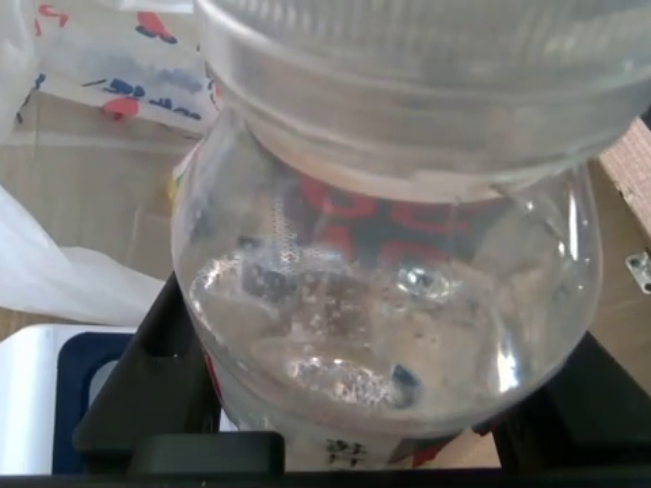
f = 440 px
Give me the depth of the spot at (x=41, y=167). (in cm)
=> About 24.9 cm from the camera.
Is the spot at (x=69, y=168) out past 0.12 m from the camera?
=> Yes
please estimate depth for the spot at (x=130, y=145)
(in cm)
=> Around 30.1 cm.
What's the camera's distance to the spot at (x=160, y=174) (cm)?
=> It's roughly 31.2 cm from the lens.
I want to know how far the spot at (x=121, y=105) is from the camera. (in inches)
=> Close to 11.4 in.
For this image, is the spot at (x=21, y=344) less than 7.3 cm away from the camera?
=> No
